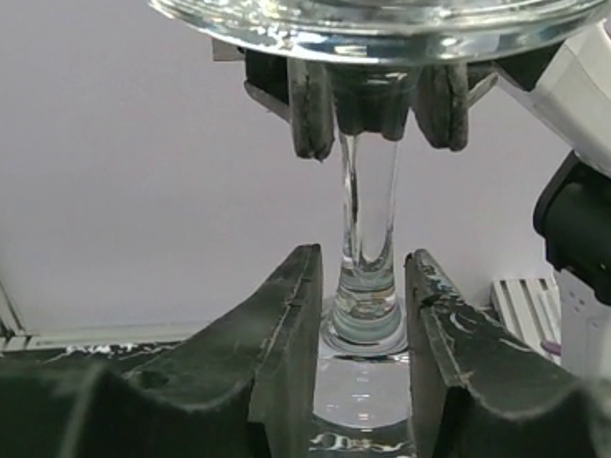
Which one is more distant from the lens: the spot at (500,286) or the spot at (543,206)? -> Looks like the spot at (500,286).
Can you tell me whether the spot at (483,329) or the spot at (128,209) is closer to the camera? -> The spot at (483,329), it seems.
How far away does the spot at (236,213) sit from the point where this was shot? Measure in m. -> About 0.905 m.
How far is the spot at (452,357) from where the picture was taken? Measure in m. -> I'd say 0.084 m.
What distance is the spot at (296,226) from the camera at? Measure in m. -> The spot at (296,226) sits about 0.914 m away.
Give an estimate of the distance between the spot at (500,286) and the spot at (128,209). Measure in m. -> Around 0.547 m.
